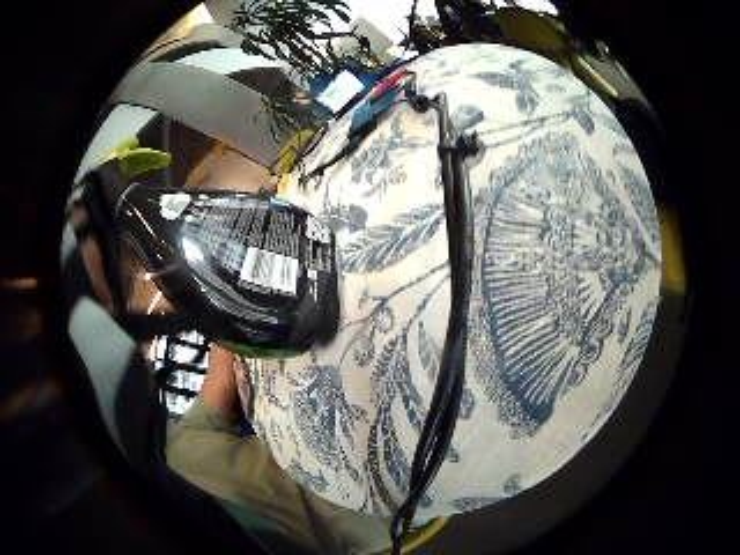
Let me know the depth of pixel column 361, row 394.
8.2 cm
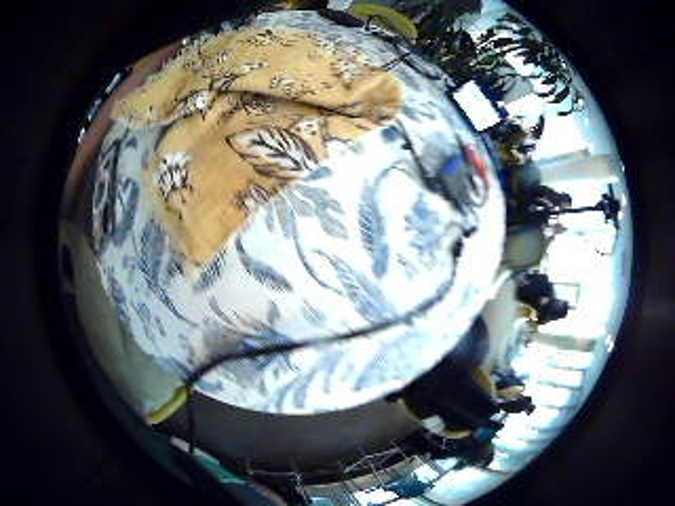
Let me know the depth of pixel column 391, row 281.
16.4 cm
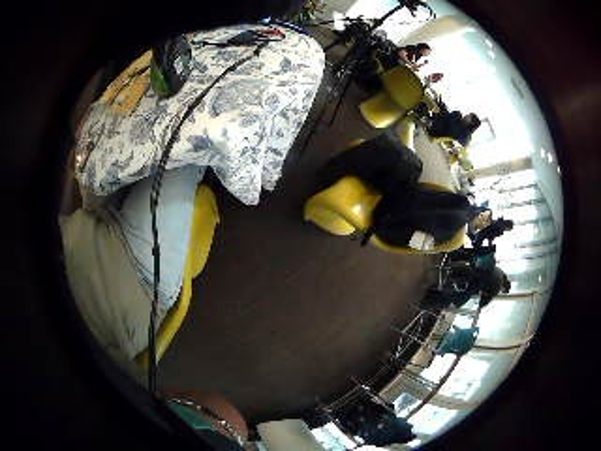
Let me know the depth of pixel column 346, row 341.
110.1 cm
